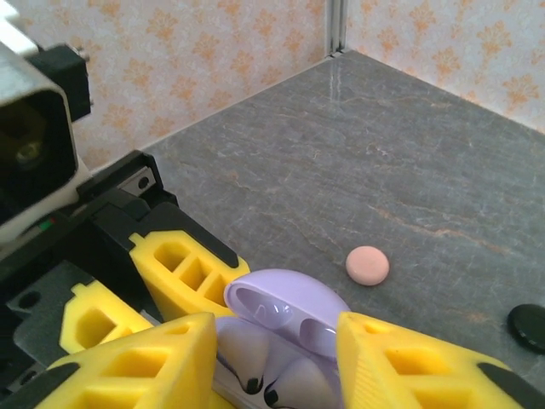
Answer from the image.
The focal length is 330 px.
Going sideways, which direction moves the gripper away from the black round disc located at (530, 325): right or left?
left
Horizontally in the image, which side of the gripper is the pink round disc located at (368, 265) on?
right
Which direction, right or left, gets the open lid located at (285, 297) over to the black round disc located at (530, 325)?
right
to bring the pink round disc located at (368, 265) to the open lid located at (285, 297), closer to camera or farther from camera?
closer
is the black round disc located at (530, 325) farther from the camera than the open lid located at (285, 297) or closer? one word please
farther
